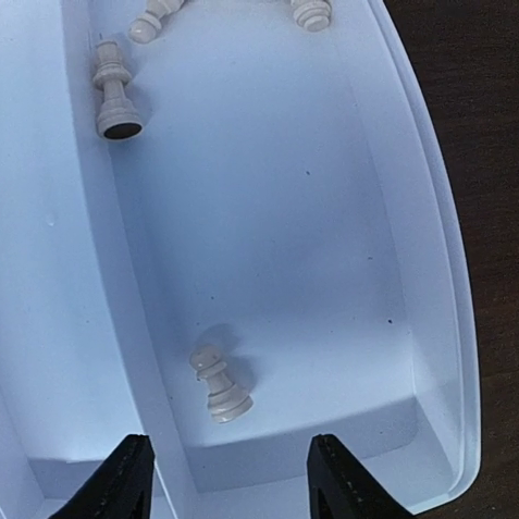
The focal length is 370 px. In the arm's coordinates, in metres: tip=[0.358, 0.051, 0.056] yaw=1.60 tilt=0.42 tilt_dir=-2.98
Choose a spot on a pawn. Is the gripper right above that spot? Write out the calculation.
Pawn: pixel (230, 399)
Where the gripper would land: (235, 410)
Offset right in the image: about -0.002 m
Offset up in the image: about 0.004 m
Image right, in the arm's axes = (cos(yaw), sin(yaw)) = (cos(1.60), sin(1.60)) = (-0.029, 1.000)
Image up, in the arm's axes = (-sin(yaw), cos(yaw)) = (-1.000, -0.029)
Move = offset right * image right + offset up * image up = -0.002 * (-0.029, 1.000) + 0.004 * (-1.000, -0.029) = (-0.004, -0.002) m
New position = tip + move = (0.358, 0.051) + (-0.004, -0.002) = (0.354, 0.049) m
Length of the move = sqrt((-0.004)^2 + (-0.002)^2) = 0.004 m
Lined up (within 0.02 m)? 0.004 < 0.02, so yes
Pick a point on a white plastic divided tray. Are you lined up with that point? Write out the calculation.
White plastic divided tray: pixel (56, 266)
Where the gripper would land: (235, 410)
Offset right in the image: about -0.070 m
Offset up in the image: about 0.053 m
Image right, in the arm's axes = (cos(yaw), sin(yaw)) = (cos(1.60), sin(1.60)) = (-0.029, 1.000)
Image up, in the arm's axes = (-sin(yaw), cos(yaw)) = (-1.000, -0.029)
Move = offset right * image right + offset up * image up = -0.070 * (-0.029, 1.000) + 0.053 * (-1.000, -0.029) = (-0.051, -0.072) m
New position = tip + move = (0.358, 0.051) + (-0.051, -0.072) = (0.307, -0.021) m
Length of the move = sqrt((-0.051)^2 + (-0.072)^2) = 0.088 m
Lined up (within 0.02 m)? 0.088 >= 0.02, so no
